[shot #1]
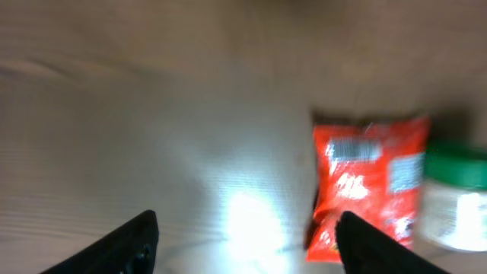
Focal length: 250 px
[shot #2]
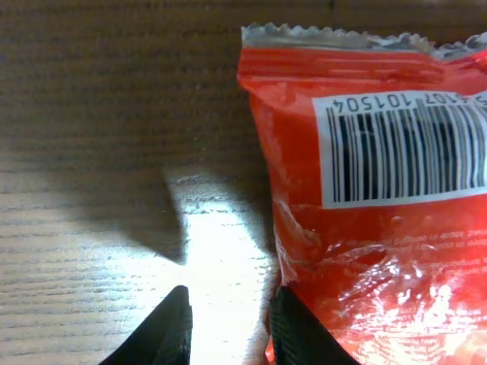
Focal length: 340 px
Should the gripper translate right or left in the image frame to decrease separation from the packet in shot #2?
Right
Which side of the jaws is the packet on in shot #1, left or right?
Right
